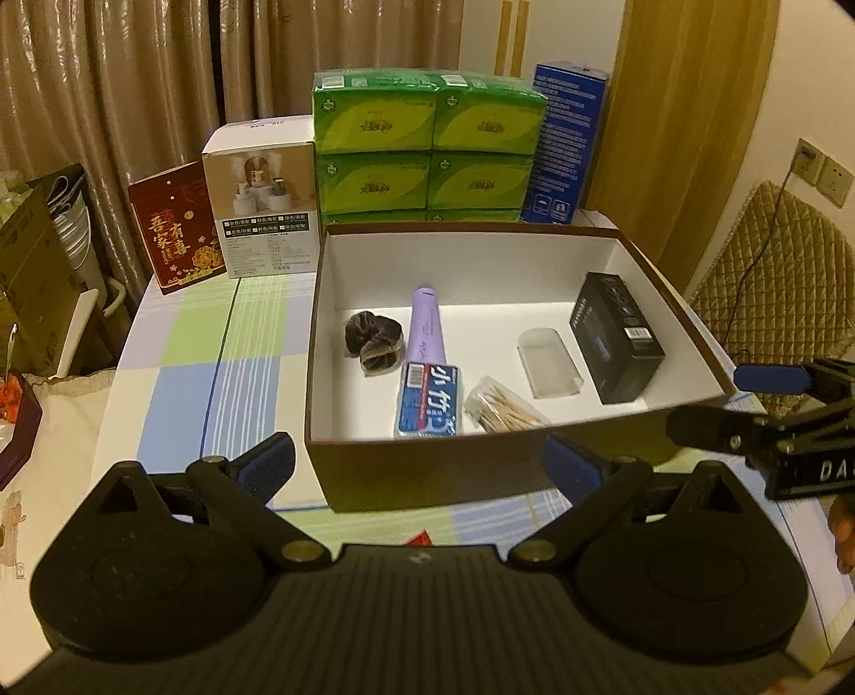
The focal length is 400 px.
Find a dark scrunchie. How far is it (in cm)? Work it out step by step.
Position in the image: (375, 339)
Edges: (345, 342), (403, 342)
Apparent size = 403 - 345 = 58 px
True size: about 5.8 cm
Distance = focal length * true size / apparent size = 400 * 5.8 / 58 = 40.0 cm
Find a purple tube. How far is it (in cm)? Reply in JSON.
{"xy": [426, 346], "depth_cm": 40.7}
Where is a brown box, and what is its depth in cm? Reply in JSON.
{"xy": [503, 280], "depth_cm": 45.4}
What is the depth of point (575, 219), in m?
0.66
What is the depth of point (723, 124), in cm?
59.5
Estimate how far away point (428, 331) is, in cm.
41.6
